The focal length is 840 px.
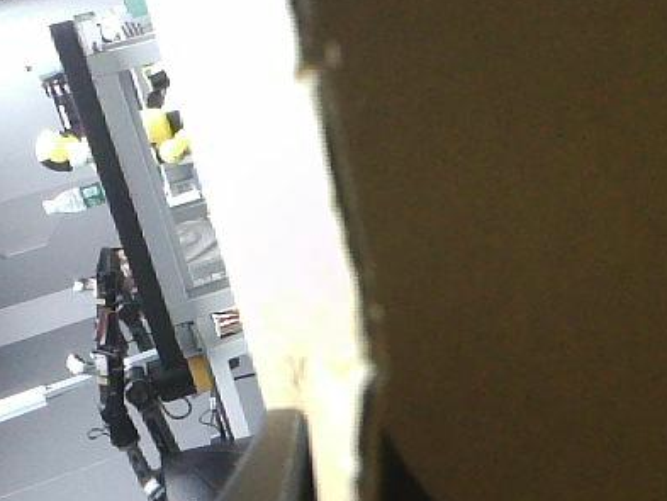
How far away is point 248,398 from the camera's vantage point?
2.260 metres

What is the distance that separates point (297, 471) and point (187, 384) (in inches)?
84.13

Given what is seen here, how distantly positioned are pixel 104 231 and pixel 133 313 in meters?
3.972

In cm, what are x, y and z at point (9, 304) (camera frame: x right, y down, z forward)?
(-243.2, 40.8, 627.9)

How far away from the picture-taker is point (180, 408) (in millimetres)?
2298

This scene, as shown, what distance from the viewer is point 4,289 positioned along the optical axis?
622.7 centimetres

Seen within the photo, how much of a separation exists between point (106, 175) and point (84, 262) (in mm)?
4566

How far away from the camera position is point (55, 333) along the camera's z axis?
6.265 m

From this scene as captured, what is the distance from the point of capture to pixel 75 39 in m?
1.822

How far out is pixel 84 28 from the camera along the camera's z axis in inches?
74.29

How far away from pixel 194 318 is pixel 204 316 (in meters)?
0.043

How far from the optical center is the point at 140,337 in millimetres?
2279

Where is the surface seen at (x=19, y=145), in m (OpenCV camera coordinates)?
(-2.183, -0.733, 5.815)

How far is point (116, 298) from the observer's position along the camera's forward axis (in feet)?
8.264
